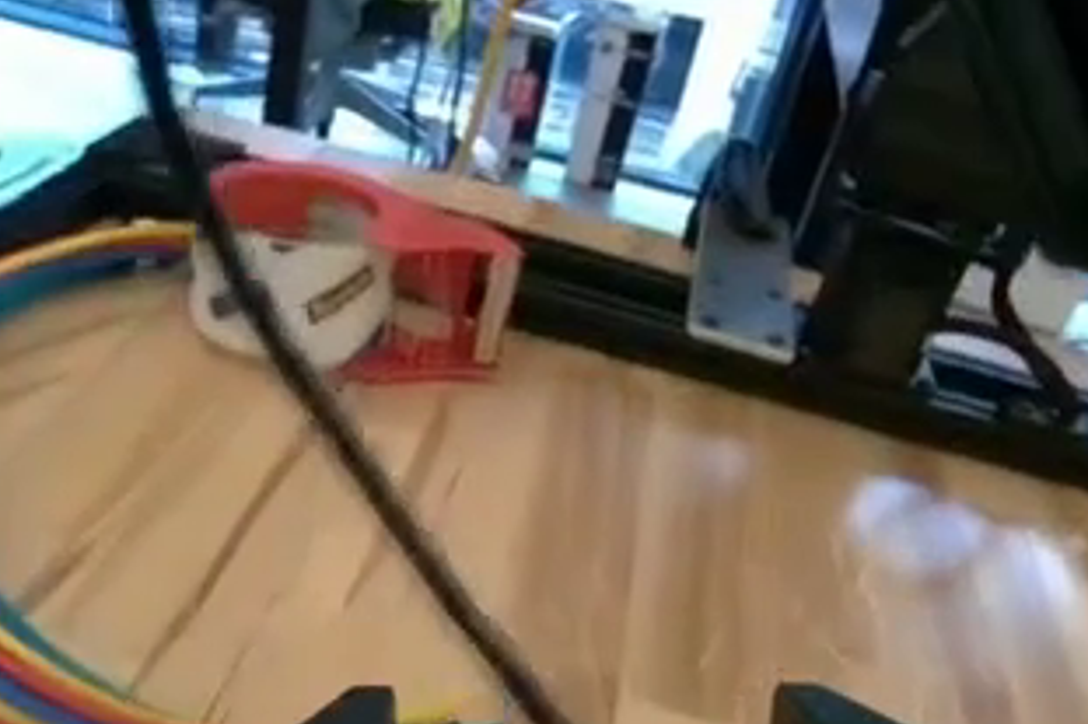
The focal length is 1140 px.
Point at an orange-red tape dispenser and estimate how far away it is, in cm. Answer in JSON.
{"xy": [390, 274], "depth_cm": 44.8}
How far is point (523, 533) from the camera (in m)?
0.398
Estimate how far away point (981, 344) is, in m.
0.560
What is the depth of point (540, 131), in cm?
318.3
